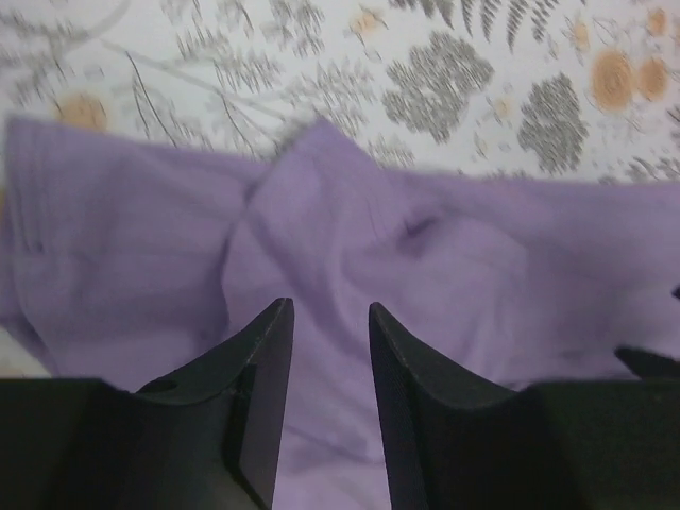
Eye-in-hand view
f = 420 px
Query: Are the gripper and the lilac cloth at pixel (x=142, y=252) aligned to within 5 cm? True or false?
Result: False
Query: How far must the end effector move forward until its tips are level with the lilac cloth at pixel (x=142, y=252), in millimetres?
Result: 36
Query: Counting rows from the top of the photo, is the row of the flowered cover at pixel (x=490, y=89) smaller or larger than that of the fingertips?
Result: Smaller
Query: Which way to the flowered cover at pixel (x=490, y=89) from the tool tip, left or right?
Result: right
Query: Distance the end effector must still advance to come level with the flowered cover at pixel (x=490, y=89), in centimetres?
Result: 15
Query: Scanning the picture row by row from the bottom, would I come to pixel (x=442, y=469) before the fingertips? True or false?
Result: True
